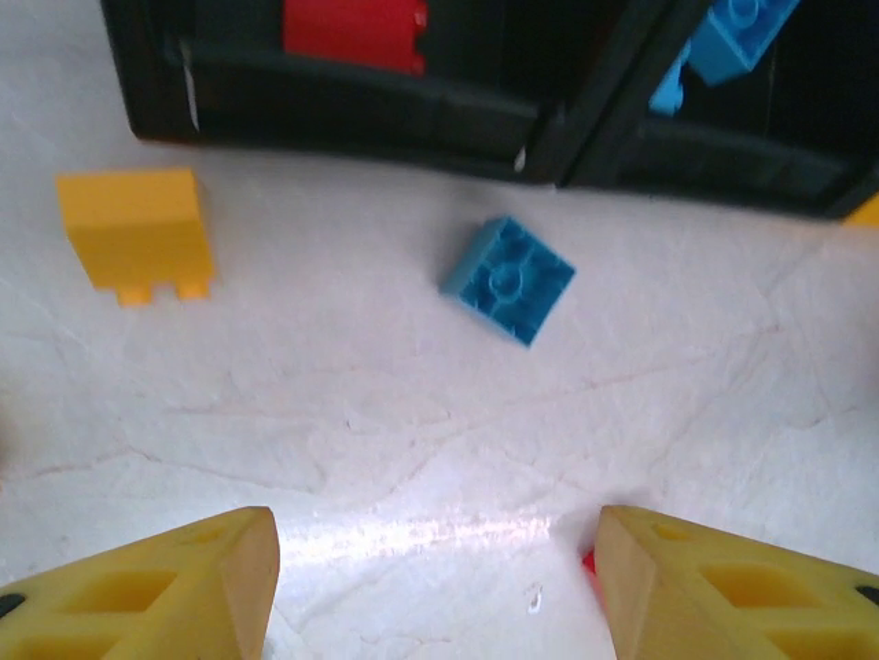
I'm curious how wide the yellow block at (x=135, y=234) is.
3.2cm
If you measured from the camera, would the blue block at (x=508, y=278) or the yellow block at (x=135, y=234) be closer?
the yellow block
